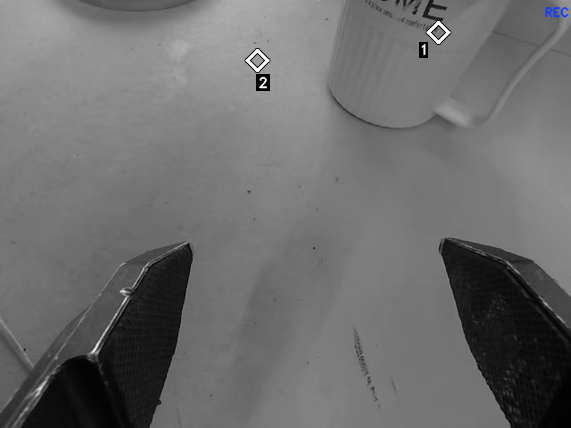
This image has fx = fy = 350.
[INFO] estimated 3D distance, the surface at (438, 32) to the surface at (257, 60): 11 centimetres
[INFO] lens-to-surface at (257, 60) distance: 21 centimetres
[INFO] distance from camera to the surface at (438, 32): 15 centimetres
